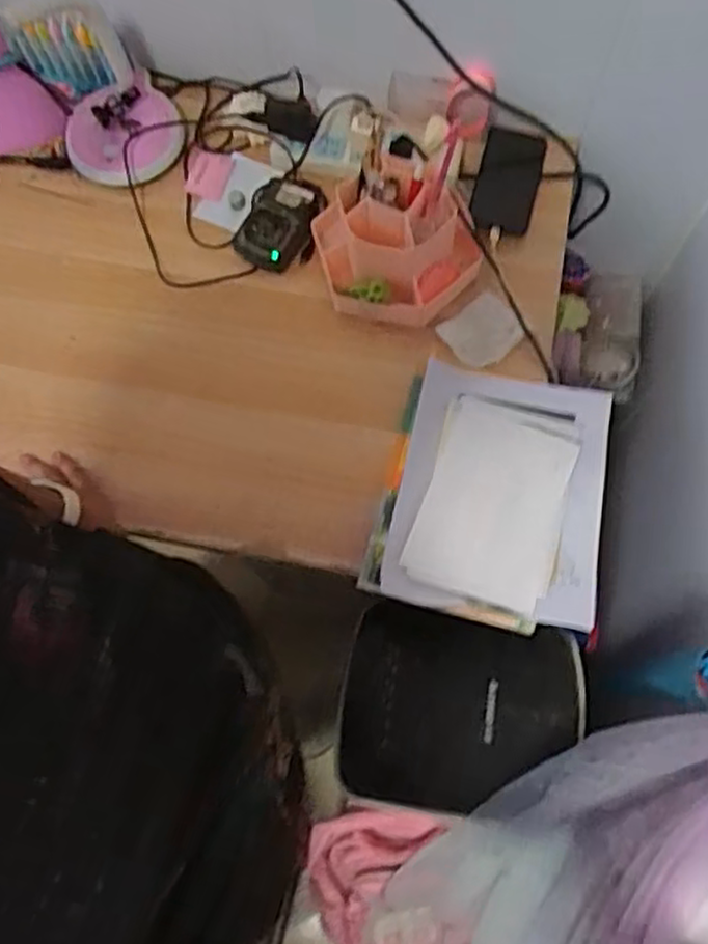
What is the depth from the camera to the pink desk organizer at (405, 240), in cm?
84.5
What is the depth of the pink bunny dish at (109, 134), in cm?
93.8
